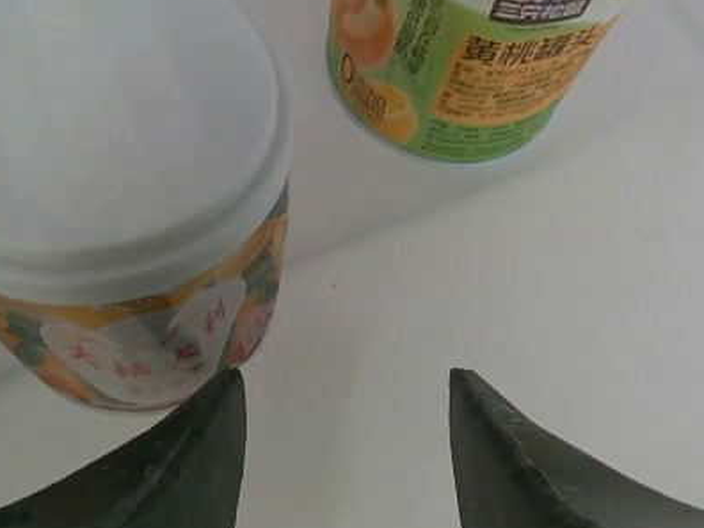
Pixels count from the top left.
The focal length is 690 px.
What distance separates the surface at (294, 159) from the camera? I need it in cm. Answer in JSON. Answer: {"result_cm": 19.8}
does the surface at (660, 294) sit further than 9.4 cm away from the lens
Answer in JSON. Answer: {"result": true}
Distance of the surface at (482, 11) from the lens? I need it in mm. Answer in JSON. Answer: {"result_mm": 150}
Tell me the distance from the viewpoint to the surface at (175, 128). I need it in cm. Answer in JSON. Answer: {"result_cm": 10.4}
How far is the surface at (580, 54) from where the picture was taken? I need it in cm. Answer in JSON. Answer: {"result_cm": 17.2}
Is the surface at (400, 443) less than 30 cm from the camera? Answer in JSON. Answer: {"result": true}
